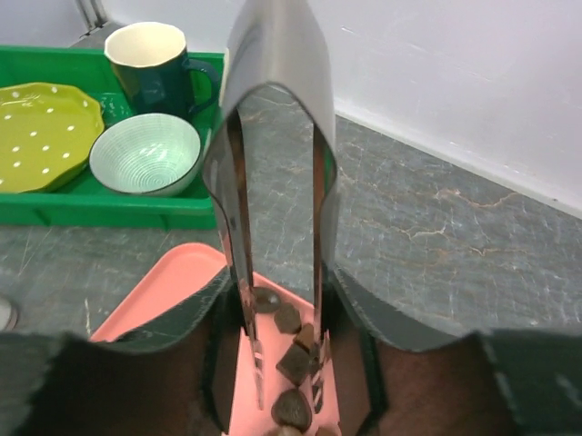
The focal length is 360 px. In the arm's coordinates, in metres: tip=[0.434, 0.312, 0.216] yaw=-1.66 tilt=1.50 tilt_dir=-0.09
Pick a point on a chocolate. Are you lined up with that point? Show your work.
Chocolate: pixel (289, 411)
Going straight down, the gripper lands at: (275, 375)
Gap right in the image ≈ 0.012 m
Gap up in the image ≈ -0.029 m
Image right, in the arm's axes = (cos(yaw), sin(yaw)) = (cos(-1.66), sin(-1.66)) = (-0.089, -0.996)
Image up, in the arm's axes = (-sin(yaw), cos(yaw)) = (0.996, -0.089)
Move = gap right × image right + gap up × image up = 0.012 × (-0.089, -0.996) + (-0.029) × (0.996, -0.089) = (-0.030, -0.009) m
Goal = tip + move = (0.434, 0.312) + (-0.030, -0.009) = (0.404, 0.303) m
Length of the move = √((-0.030)² + (-0.009)²) = 0.031 m
Lined up (within 0.02 m)? 0.031 ≥ 0.02, so no
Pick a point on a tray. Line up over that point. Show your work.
Tray: pixel (188, 265)
Going straight down, the gripper lands at: (275, 375)
Gap right in the image ≈ -0.088 m
Gap up in the image ≈ 0.102 m
Image right, in the arm's axes = (cos(yaw), sin(yaw)) = (cos(-1.66), sin(-1.66)) = (-0.089, -0.996)
Image up, in the arm's axes = (-sin(yaw), cos(yaw)) = (0.996, -0.089)
Move = gap right × image right + gap up × image up = -0.088 × (-0.089, -0.996) + 0.102 × (0.996, -0.089) = (0.109, 0.079) m
Goal = tip + move = (0.434, 0.312) + (0.109, 0.079) = (0.543, 0.391) m
Length of the move = √(0.109² + 0.079²) = 0.135 m
Lined up before moving (within 0.02 m)? 0.135 ≥ 0.02, so no
